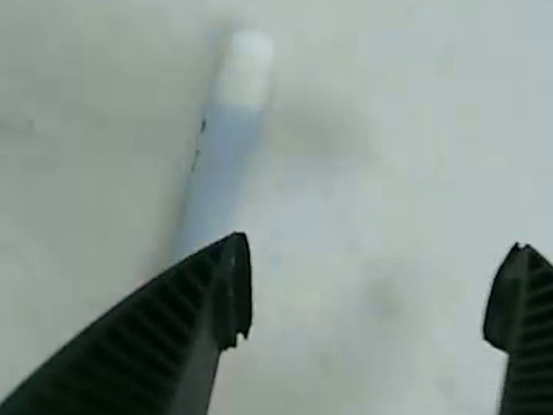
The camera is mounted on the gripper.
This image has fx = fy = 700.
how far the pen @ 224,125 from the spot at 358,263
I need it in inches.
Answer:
Around 1.9 inches, point to point.
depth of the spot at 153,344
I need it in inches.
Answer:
Approximately 4.2 inches.
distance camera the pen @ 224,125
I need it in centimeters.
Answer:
I'd say 16.0 centimeters.
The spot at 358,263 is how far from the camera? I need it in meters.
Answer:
The camera is 0.175 meters from the spot at 358,263.
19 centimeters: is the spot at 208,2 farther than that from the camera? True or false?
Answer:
false
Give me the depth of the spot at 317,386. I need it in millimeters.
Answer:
About 191 millimeters from the camera.
